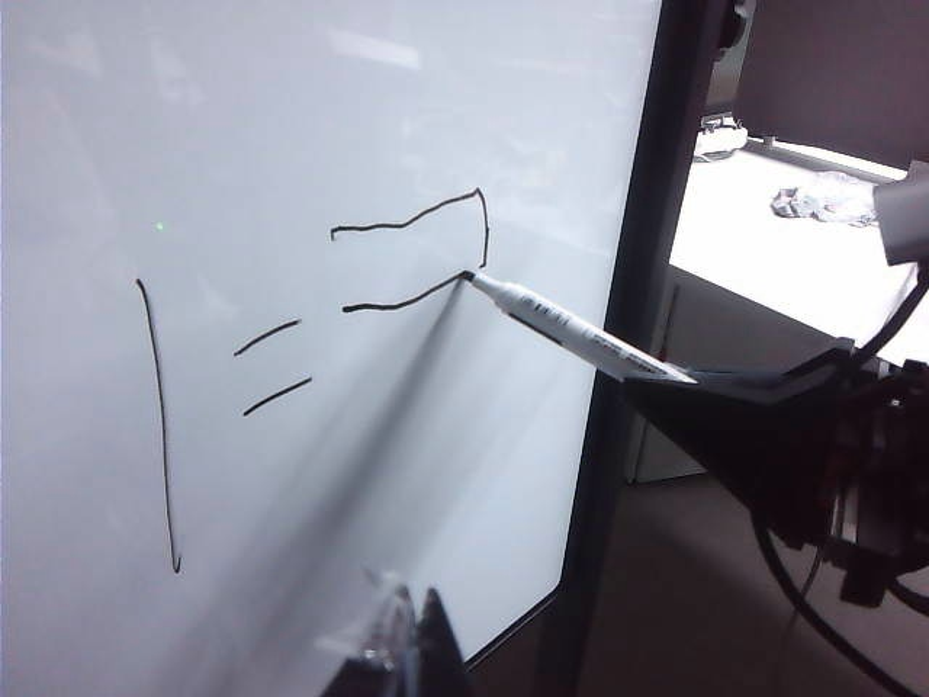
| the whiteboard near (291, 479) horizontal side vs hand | Left. |
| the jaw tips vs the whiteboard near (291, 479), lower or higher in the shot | Lower. |
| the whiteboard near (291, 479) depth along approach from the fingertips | 0.16 meters. |
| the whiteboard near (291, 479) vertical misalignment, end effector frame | 0.11 meters down. |
